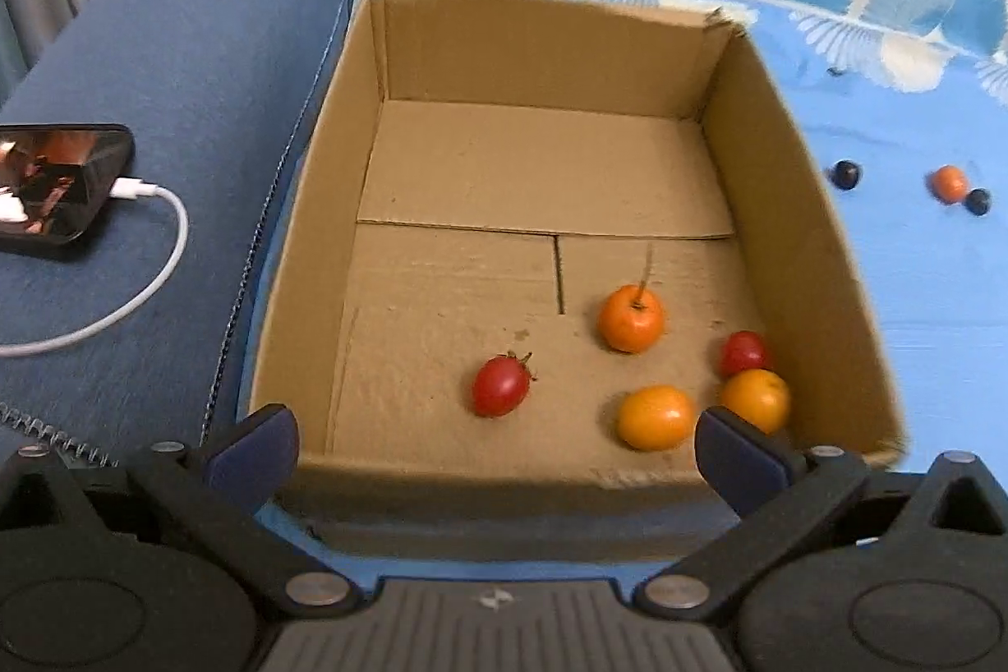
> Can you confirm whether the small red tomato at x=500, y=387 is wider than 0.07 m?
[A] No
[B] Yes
A
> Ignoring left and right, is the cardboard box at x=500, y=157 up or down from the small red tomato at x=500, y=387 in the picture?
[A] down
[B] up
B
